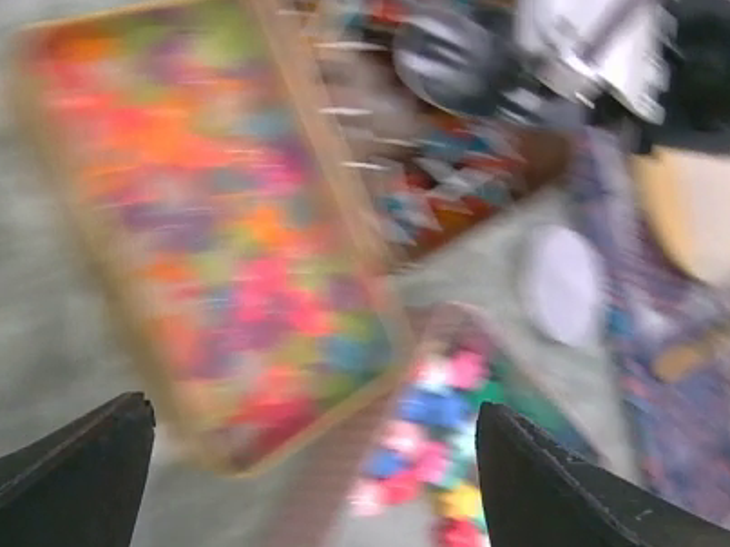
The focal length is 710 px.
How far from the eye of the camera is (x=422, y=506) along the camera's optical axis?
1.289 feet

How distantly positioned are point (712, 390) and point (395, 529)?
387 mm

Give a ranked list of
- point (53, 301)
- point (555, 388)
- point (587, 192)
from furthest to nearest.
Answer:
point (587, 192) → point (555, 388) → point (53, 301)

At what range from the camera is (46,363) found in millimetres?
287

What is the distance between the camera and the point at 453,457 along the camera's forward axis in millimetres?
399

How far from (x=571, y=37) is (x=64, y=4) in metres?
0.219

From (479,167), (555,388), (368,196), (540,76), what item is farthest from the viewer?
(555,388)

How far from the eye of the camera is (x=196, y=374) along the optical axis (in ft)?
1.030

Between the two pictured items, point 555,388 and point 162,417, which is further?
point 555,388

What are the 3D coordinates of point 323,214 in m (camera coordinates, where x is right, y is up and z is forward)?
(-0.022, 0.030, 0.371)

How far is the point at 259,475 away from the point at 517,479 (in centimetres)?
24.4

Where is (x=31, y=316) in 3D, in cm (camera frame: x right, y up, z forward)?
(-13.8, -1.8, 28.7)

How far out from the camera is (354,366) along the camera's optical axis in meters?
0.363

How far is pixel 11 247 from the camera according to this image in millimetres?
287

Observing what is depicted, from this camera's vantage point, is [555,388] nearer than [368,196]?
No

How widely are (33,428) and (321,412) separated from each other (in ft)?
0.418

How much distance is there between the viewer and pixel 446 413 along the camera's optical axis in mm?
402

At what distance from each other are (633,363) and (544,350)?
0.323 feet

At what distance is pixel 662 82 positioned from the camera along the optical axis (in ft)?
1.108

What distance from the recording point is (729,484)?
628 mm

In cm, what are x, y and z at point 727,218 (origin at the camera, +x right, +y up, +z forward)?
(33.3, 5.0, 66.6)

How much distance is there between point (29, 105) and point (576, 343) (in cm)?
38.8

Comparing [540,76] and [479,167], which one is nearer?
[540,76]
